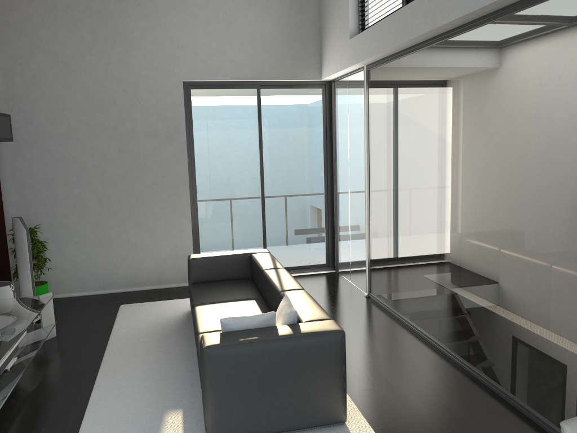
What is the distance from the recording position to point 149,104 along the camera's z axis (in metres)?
6.36

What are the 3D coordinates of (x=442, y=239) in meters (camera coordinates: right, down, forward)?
(1.31, 0.20, 4.27)

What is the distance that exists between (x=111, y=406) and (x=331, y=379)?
65.2 inches

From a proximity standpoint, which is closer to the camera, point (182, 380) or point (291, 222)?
point (182, 380)

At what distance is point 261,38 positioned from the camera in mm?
6559

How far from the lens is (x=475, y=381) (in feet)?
12.6

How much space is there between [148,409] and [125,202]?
3.45m

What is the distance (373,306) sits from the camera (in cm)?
564

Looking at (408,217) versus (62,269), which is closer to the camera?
(408,217)

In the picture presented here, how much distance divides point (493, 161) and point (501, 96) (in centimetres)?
44

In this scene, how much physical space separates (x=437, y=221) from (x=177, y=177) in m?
3.58

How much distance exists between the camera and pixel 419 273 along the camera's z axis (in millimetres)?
4713

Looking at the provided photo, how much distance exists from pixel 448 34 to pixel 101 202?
4.57m

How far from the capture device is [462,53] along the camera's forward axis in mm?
3796

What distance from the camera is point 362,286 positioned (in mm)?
6251

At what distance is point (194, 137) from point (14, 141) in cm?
215

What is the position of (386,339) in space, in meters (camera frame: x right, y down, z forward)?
(0.93, 1.16, 4.72)

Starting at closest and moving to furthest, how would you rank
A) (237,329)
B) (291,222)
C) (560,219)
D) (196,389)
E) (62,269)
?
(560,219) < (237,329) < (196,389) < (62,269) < (291,222)

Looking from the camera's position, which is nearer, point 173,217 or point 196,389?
point 196,389

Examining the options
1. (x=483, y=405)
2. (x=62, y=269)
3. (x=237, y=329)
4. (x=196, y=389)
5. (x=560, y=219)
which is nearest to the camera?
(x=560, y=219)

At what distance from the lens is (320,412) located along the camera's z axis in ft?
10.6

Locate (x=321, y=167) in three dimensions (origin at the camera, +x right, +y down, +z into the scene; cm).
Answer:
(47, -69, 711)

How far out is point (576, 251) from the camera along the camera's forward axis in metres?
2.84
